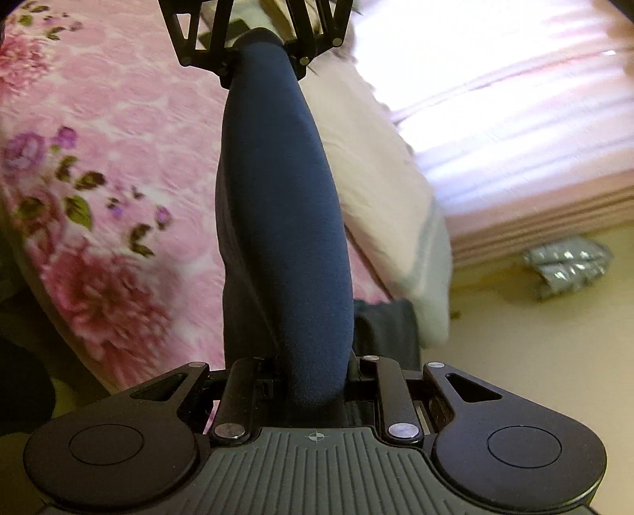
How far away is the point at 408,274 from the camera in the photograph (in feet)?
3.23

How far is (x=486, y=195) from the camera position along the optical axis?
1531 millimetres

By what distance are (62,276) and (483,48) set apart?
76.56 inches

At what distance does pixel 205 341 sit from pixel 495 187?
174.9 centimetres

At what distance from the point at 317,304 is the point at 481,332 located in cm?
215.6

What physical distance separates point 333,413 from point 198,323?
1.601 ft

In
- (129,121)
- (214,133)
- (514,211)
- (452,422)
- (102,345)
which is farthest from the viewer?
(514,211)

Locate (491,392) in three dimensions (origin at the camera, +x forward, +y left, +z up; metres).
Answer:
(0.068, -0.052, -0.035)

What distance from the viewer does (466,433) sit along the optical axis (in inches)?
2.00

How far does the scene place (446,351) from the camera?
76.38 inches

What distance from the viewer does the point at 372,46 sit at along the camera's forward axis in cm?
135.9

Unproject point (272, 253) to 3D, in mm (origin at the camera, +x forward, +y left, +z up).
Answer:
(97, 13, 6)

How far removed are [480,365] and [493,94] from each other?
5.543ft

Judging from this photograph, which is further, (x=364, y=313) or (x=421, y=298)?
(x=421, y=298)

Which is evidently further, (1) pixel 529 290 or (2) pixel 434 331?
(1) pixel 529 290

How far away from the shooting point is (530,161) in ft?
4.06

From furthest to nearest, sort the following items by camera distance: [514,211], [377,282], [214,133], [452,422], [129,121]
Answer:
[514,211] > [377,282] > [214,133] > [129,121] > [452,422]

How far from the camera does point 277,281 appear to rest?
9.6cm

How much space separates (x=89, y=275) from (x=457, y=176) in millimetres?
1849

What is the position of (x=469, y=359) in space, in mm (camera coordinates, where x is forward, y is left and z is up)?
(1755, -1096, -609)

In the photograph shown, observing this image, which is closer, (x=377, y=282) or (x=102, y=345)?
(x=102, y=345)

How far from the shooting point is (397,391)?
0.07 m

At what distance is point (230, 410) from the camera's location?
65mm
